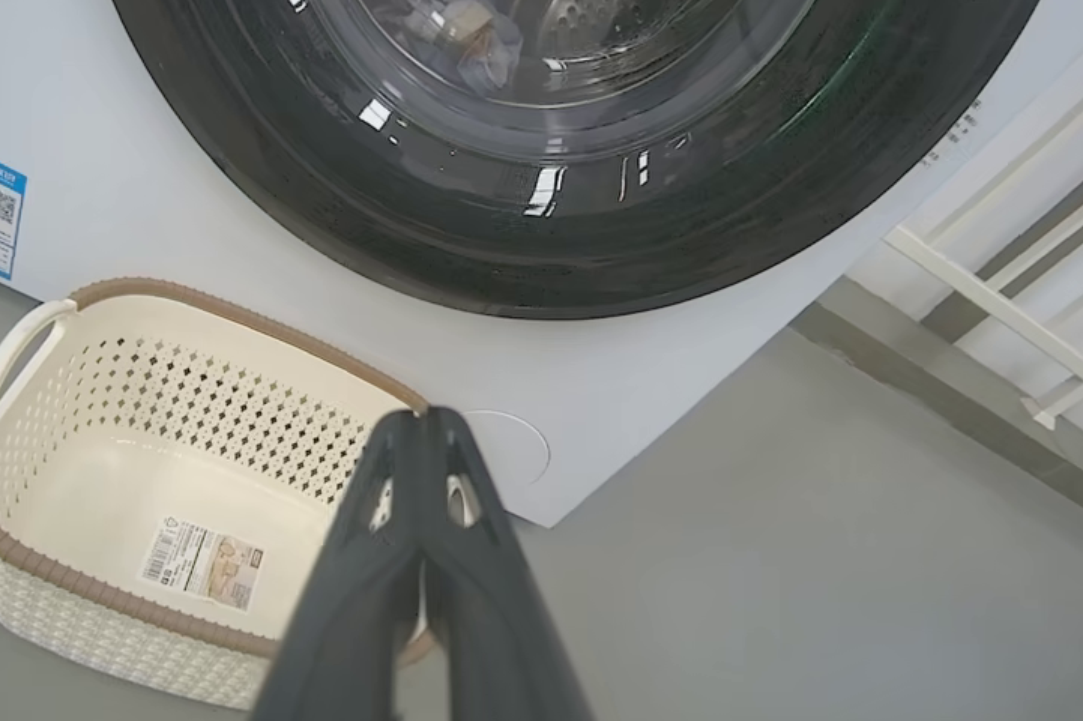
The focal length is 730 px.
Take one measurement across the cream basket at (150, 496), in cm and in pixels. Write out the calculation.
Physical span ≈ 22.8 cm
Endpoints: (72, 659), (240, 310)
Span in pixels = √((240 - 72)² + (659 - 310)²) = 387 px
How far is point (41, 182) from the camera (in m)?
0.490
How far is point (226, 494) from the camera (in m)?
0.545
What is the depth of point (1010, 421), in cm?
136.0
